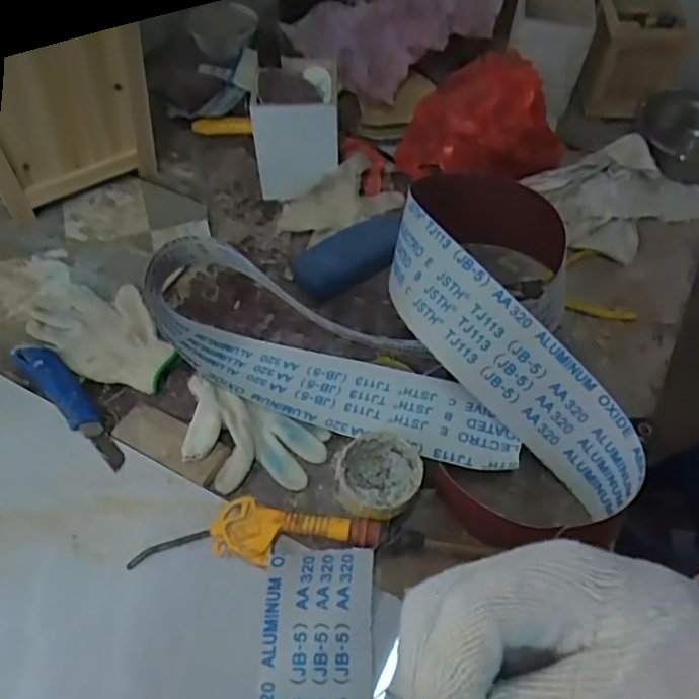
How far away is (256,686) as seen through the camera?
512 mm

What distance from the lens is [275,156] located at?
0.828 meters

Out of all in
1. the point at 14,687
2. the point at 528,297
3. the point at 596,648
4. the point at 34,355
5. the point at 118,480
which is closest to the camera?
the point at 596,648

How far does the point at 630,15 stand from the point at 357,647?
3.148 ft

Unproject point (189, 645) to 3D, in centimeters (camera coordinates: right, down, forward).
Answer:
(-13.8, 25.6, 53.8)

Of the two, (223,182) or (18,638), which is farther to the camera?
(223,182)

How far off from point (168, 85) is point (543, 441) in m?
0.768

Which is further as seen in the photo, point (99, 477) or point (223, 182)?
point (223, 182)

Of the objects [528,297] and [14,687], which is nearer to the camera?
[14,687]

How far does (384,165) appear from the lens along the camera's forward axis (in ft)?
2.893

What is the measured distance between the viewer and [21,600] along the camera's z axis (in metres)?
0.551

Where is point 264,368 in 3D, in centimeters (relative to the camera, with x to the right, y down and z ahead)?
(-9.5, 2.1, 69.8)

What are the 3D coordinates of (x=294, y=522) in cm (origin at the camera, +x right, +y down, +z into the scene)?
(-5.1, 15.8, 57.0)

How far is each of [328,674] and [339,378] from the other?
29.0cm

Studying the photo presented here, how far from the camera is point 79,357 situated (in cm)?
69.8

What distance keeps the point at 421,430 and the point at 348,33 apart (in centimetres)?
60.1

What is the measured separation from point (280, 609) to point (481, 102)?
0.636 meters

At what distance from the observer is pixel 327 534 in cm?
56.6

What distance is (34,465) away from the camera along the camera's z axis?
63.0cm

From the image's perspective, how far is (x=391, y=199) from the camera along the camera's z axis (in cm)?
86.7

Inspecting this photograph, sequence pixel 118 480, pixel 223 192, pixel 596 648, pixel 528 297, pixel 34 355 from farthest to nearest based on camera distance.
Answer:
pixel 223 192, pixel 528 297, pixel 34 355, pixel 118 480, pixel 596 648

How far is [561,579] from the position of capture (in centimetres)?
21.4

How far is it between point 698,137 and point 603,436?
60.8cm
